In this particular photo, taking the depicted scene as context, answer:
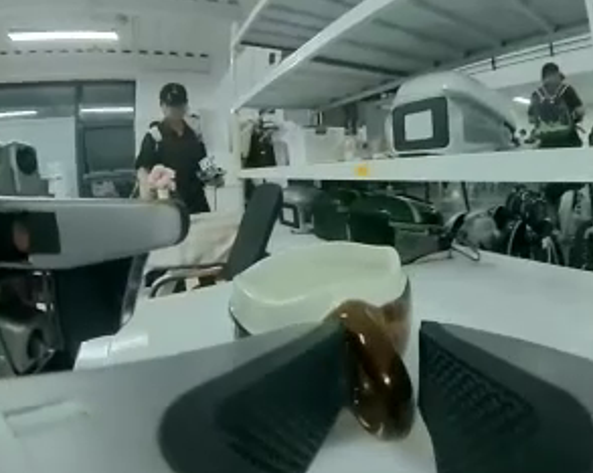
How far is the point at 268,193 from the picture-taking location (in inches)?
37.53

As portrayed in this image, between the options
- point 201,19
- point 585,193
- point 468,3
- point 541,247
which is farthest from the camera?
point 201,19

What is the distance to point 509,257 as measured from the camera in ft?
3.078

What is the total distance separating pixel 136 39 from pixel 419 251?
4.666 meters

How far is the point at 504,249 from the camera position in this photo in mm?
1078

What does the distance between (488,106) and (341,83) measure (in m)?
0.884

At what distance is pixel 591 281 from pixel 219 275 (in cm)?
142.5

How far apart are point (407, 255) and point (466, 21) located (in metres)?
0.799

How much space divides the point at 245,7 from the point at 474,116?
3.461 m

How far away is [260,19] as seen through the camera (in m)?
1.394

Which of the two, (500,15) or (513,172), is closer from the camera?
(513,172)

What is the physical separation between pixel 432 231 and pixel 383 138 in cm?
40.0

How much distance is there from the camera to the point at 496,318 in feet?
2.012

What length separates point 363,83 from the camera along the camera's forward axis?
1.361 m

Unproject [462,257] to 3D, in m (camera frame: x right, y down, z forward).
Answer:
(0.613, 0.100, 1.046)

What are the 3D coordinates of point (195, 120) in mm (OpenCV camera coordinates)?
(-1606, -1701, 4553)

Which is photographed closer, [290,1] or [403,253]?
[403,253]

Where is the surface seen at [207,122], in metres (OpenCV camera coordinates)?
(-1.470, -1.743, 4.740)

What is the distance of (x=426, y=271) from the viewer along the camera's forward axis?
3.223 ft

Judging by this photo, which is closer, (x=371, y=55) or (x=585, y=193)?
(x=371, y=55)

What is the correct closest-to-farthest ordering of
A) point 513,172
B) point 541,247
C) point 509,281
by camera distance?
point 513,172 < point 509,281 < point 541,247

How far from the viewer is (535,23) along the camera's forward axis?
570mm

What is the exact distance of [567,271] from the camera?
0.726 metres
